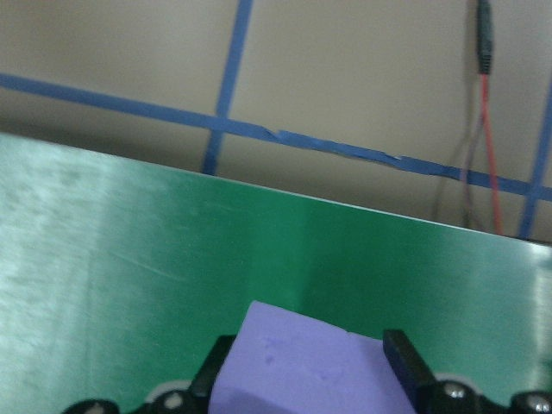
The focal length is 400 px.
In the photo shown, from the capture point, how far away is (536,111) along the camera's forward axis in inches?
12.78

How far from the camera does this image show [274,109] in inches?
11.74

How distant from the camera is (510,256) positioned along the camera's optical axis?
0.237 m

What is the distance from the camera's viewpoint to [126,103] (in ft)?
0.935

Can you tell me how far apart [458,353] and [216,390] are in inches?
6.84

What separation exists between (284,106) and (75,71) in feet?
0.490

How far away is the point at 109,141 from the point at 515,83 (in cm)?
31.9

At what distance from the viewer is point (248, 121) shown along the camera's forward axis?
296 mm

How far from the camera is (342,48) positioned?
302 mm

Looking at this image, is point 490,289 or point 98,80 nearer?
point 490,289

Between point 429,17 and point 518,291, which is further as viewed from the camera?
point 429,17

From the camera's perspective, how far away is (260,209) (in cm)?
22.4

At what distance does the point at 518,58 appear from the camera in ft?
1.050

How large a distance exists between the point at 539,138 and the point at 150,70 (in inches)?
12.26

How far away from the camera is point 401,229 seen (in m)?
0.231

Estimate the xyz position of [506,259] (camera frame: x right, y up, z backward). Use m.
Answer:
(0.135, -0.031, -0.237)

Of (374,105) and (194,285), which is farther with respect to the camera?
(374,105)

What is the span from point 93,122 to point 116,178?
9.2cm

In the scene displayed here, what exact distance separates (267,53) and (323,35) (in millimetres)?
45

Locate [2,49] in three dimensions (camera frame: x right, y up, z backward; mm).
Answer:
(-190, 108, -272)

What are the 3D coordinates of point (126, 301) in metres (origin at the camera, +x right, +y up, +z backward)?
(-0.084, -0.052, -0.218)
